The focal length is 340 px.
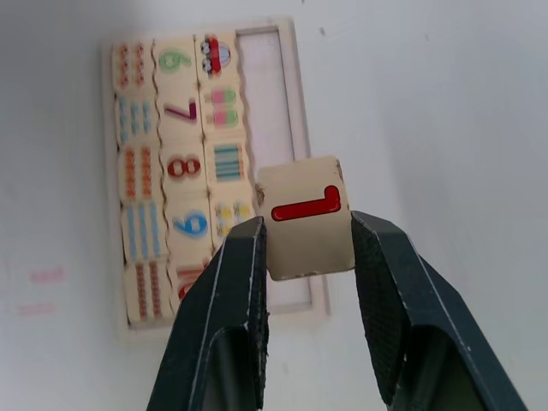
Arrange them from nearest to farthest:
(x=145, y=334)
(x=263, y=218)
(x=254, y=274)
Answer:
1. (x=254, y=274)
2. (x=263, y=218)
3. (x=145, y=334)

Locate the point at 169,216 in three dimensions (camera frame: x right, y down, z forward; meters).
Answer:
(-0.065, 0.008, 0.209)

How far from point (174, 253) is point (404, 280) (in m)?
0.167

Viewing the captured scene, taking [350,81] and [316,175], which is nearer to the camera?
[316,175]

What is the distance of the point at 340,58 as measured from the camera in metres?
0.221

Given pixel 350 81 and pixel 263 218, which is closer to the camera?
pixel 263 218

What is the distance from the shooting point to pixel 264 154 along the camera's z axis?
0.214 meters

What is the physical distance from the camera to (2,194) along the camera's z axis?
0.217 meters

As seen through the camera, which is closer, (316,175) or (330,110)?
(316,175)

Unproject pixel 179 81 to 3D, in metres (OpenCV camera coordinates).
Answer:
(-0.062, -0.080, 0.218)

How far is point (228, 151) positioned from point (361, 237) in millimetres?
140

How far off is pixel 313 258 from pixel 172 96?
165mm

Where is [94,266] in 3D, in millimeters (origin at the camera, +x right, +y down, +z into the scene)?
(-114, 40, 211)

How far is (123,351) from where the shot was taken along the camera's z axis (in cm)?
20.5

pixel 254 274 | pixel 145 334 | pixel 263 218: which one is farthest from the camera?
pixel 145 334

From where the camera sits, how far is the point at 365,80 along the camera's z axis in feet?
0.717

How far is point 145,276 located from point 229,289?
0.159m

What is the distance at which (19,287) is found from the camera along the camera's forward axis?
8.30 inches

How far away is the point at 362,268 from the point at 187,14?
8.51 inches

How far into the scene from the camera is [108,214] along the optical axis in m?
0.213

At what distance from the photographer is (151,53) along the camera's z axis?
22.2 cm

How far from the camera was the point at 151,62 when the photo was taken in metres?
0.221
